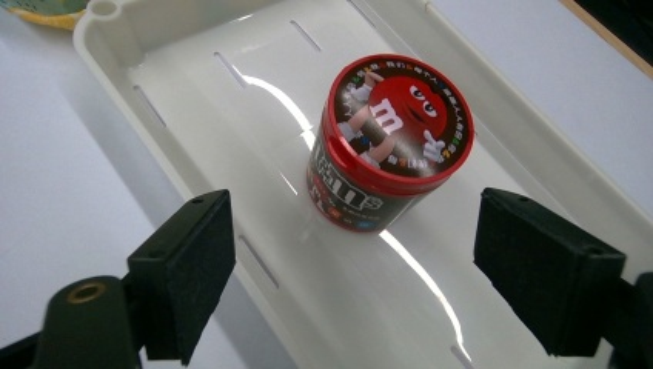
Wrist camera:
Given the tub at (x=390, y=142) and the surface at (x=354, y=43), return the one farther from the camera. That's the surface at (x=354, y=43).
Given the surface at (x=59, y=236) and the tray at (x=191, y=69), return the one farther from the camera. That's the tray at (x=191, y=69).
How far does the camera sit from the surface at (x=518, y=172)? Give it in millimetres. That's 235 mm.
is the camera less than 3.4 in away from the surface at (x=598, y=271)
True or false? true
